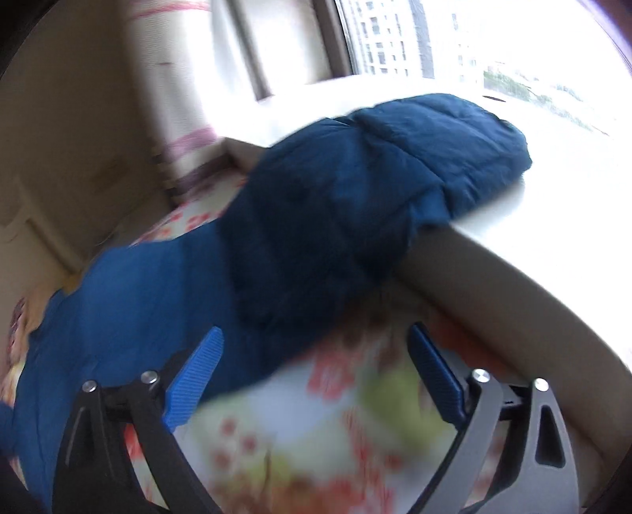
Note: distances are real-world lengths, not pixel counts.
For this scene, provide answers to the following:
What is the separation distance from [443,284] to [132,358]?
255 millimetres

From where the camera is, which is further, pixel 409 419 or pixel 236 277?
pixel 236 277

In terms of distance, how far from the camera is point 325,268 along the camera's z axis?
15.1 cm

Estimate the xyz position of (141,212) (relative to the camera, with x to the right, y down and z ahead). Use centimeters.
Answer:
(-67.7, -19.2, 76.0)

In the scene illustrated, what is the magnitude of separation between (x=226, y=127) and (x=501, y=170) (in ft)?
1.216

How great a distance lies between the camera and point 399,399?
0.124 metres

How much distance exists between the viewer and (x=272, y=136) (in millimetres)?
269

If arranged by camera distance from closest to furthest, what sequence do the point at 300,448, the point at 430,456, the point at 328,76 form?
the point at 430,456 → the point at 300,448 → the point at 328,76

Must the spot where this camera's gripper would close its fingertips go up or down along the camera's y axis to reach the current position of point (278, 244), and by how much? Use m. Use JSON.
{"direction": "up", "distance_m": 0.049}

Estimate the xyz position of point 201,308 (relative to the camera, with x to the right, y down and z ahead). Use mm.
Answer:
(-99, 41, 193)

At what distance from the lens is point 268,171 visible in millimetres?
194

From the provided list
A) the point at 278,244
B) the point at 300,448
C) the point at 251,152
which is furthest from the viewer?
the point at 251,152

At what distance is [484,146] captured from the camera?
0.385 feet

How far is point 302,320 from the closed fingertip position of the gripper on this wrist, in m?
0.033

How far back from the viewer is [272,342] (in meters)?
0.164

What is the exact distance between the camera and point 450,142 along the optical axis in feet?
0.421

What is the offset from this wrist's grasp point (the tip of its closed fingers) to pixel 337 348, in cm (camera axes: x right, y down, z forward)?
(1.4, 2.2, 2.7)

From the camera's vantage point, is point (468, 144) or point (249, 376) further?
point (249, 376)

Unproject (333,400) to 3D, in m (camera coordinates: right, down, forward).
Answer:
(0.011, 0.086, 0.133)

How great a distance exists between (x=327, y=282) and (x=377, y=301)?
0.153ft

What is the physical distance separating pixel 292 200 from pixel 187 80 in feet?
0.861

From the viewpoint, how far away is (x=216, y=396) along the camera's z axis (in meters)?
0.147

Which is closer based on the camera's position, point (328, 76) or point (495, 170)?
point (495, 170)

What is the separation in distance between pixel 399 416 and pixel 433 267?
0.095m

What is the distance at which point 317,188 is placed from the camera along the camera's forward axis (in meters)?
0.159

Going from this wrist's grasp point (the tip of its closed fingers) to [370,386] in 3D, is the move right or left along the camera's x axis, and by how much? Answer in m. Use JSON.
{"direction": "right", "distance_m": 0.033}

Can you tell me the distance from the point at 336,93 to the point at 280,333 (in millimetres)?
430
